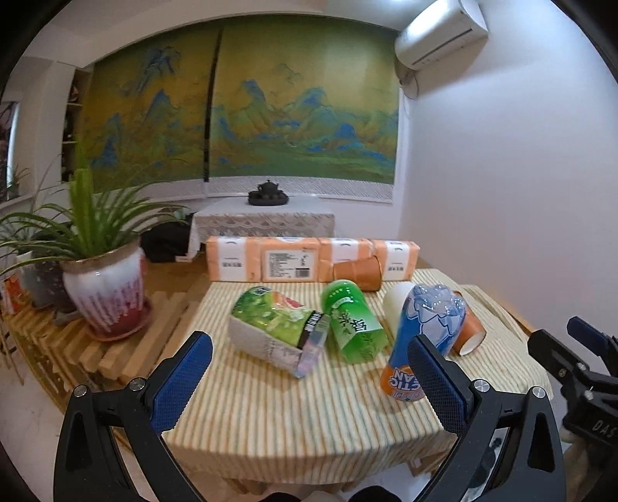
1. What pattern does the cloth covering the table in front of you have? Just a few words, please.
Thin stripes
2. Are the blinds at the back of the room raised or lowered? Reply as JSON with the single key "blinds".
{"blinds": "lowered"}
3. How much distance separates the camera from the object @ (276, 328)? In m, please.
0.239 m
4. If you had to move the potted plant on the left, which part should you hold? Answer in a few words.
The pot, not the leaves
5. i need the depth for the teapot @ (269, 193)
In m, please.
1.333 m
